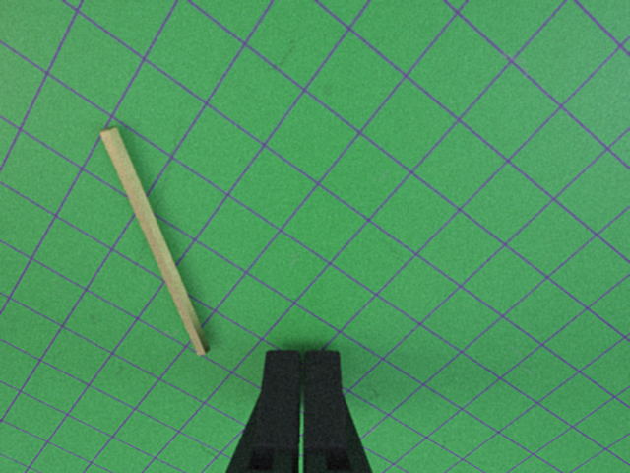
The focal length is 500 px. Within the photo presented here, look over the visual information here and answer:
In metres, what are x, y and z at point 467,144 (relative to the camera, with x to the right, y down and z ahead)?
(0.028, -0.017, 0.092)

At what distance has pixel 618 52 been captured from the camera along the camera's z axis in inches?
3.29

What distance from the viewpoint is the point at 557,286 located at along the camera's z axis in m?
0.10

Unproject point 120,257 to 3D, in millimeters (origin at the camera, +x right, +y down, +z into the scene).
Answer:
(-40, 4, 105)

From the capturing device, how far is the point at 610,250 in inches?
3.96

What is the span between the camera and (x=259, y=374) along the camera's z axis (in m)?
0.12

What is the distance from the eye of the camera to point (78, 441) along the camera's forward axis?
13.0cm

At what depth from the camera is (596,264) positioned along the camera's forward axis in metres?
0.10

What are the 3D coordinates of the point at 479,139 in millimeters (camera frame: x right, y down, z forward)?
(30, -18, 91)

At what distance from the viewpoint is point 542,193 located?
9.5cm

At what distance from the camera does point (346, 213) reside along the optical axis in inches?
3.88

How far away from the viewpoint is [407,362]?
0.377 feet
